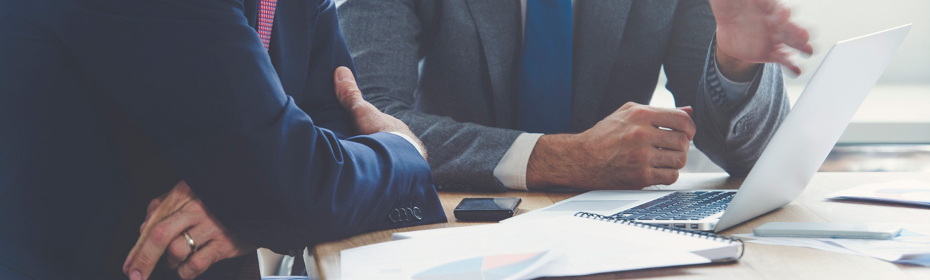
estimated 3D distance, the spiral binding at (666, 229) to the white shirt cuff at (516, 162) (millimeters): 436
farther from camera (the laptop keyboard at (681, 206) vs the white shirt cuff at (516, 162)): white shirt cuff
